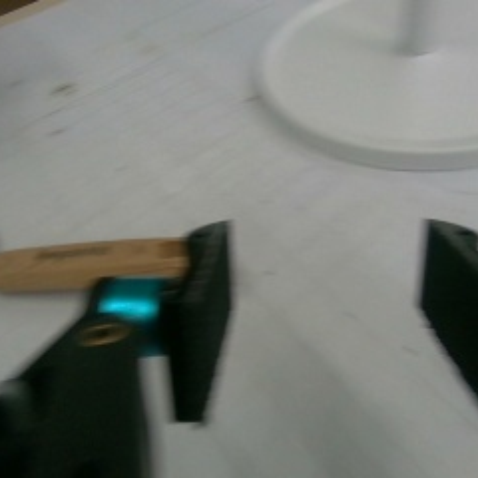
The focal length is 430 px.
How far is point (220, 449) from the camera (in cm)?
15.2
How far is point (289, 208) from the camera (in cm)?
21.8
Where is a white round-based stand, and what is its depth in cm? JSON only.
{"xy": [411, 84], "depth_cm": 24.8}
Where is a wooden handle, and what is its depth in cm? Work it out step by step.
Pixel: (54, 267)
Opposite edges: (81, 243), (85, 287)
Size in pixels = √((85 − 81)² + (287 − 243)²) = 44 px
True size ≈ 2.1 cm
Depth = focal length × true size / size in pixels = 430 × 2.1 / 44 = 20.5 cm
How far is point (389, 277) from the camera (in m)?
0.185
